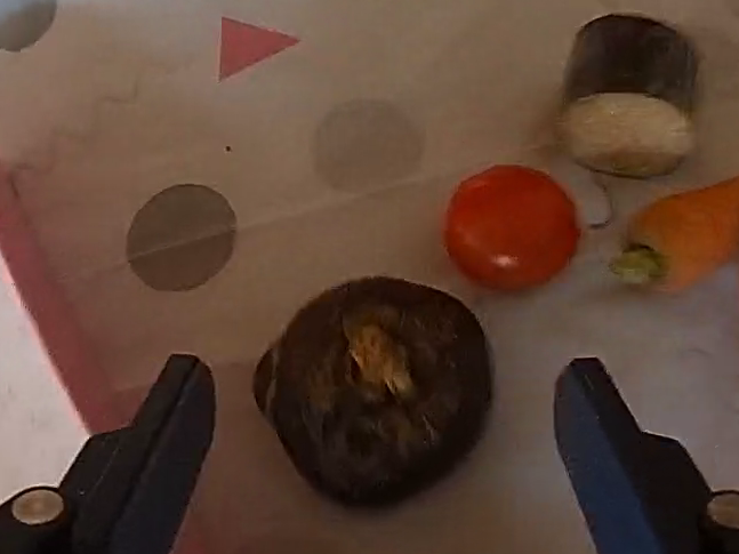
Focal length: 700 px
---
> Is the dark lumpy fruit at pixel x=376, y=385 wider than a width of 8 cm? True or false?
False.
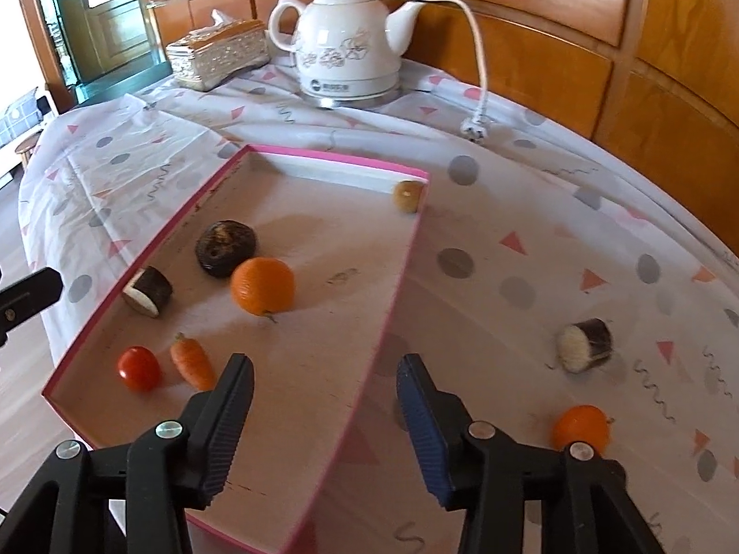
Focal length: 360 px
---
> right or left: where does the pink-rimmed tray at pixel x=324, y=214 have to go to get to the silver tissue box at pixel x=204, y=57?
Left.
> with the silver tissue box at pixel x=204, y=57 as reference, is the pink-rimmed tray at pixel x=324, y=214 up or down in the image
Down.
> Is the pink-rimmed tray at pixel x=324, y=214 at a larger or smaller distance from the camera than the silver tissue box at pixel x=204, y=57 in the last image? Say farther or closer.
Closer.
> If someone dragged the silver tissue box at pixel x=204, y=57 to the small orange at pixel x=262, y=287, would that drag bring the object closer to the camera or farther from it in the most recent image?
Closer.
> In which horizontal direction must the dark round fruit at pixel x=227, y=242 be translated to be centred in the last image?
Right.
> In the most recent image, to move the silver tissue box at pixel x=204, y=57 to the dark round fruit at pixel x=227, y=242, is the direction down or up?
Down.
